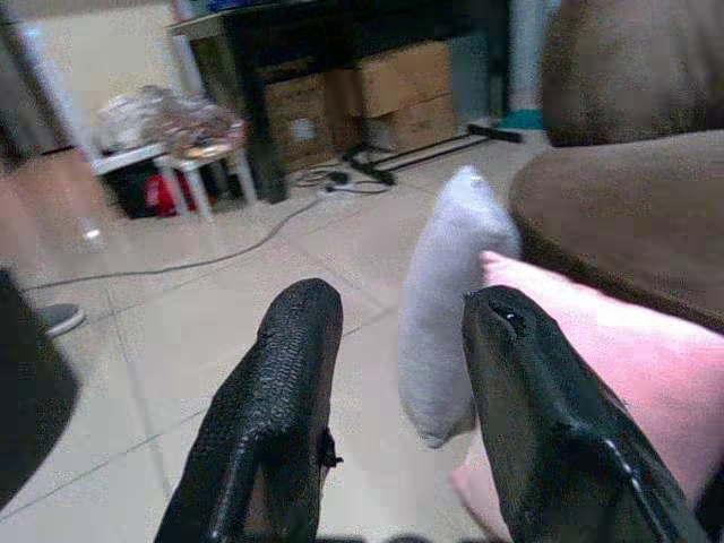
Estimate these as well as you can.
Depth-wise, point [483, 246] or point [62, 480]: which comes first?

Point [483, 246]

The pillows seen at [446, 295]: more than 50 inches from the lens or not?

No

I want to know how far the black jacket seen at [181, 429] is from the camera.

Can't see any black jacket

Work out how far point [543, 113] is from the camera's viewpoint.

31.2 inches

